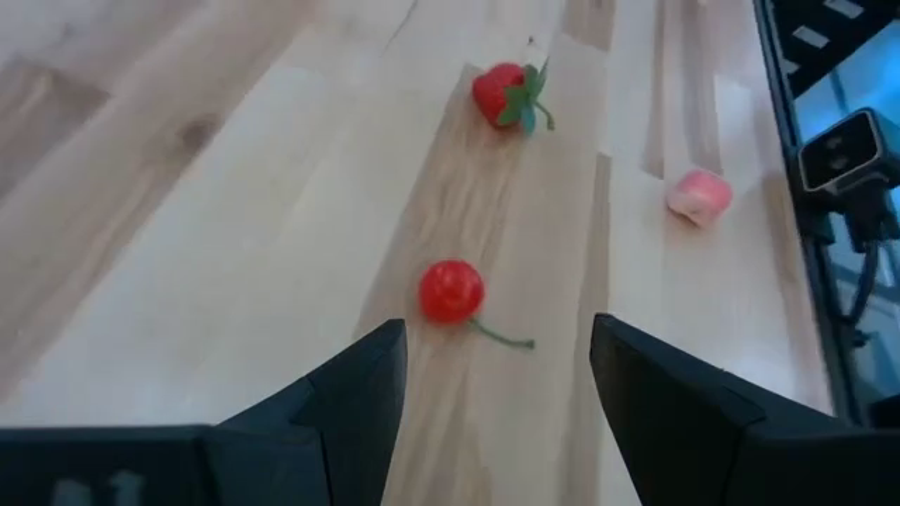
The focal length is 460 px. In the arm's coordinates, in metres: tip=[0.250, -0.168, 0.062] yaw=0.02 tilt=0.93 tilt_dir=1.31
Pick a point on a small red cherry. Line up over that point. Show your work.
Small red cherry: pixel (453, 291)
Going straight down, the gripper lands at: (415, 402)
Gap right in the picture ≈ 0.008 m
Gap up in the picture ≈ 0.037 m
Picture right, in the arm's axes = (cos(yaw), sin(yaw)) = (cos(0.02), sin(0.02)) = (1.000, 0.020)
Picture up, in the arm's axes = (-sin(yaw), cos(yaw)) = (-0.020, 1.000)
Move = gap right × picture right + gap up × picture up = 0.008 × (1.000, 0.020) + 0.037 × (-0.020, 1.000) = (0.007, 0.037) m
Goal = tip + move = (0.250, -0.168) + (0.007, 0.037) = (0.257, -0.131) m
Length of the move = √(0.007² + 0.037²) = 0.038 m
Lined up before the move (within 0.02 m)? 0.038 ≥ 0.02, so no
